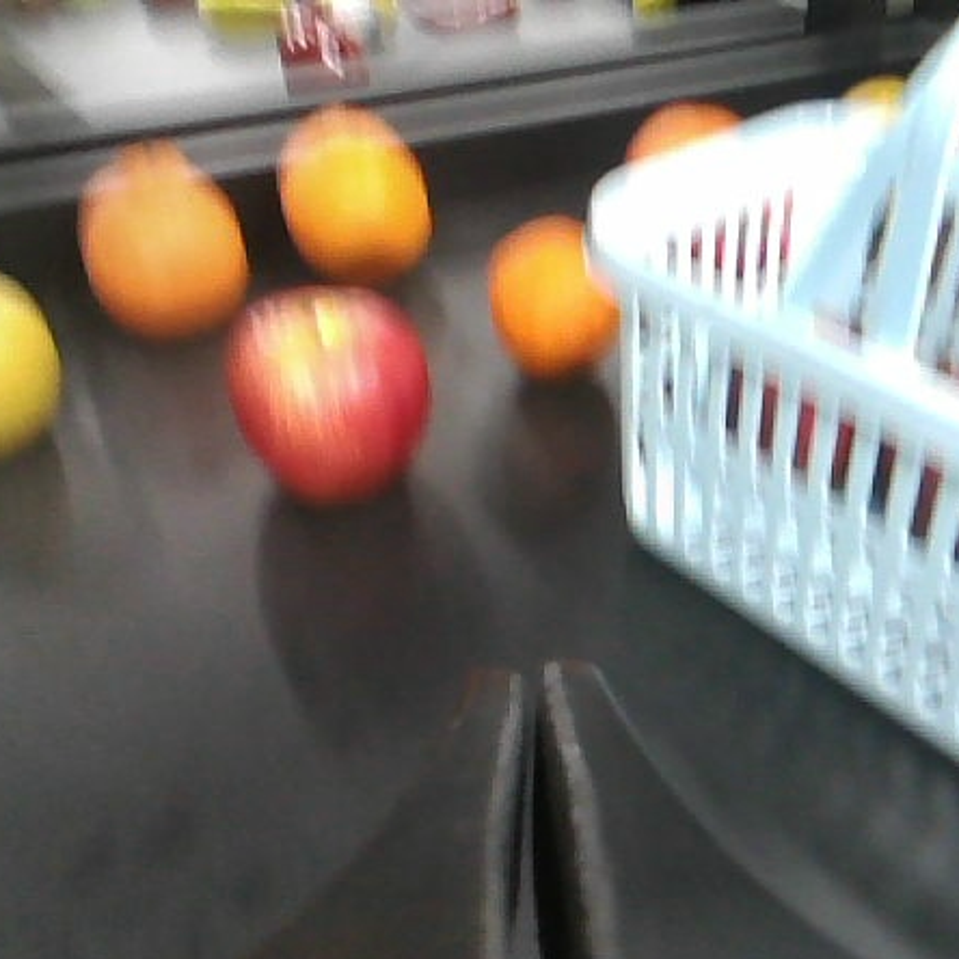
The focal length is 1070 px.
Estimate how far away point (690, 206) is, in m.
0.455
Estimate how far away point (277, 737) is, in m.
0.406
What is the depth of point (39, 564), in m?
0.486
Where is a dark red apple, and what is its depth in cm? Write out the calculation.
Position in the image: (329, 361)
Edges: (234, 410), (428, 378)
Span in the image = sqrt((428 - 234)^2 + (410 - 378)^2) = 197 px
Real span ≈ 9.0 cm
Depth = focal length * real span / span in the image = 1070 * 9.0 / 197 = 48.9 cm
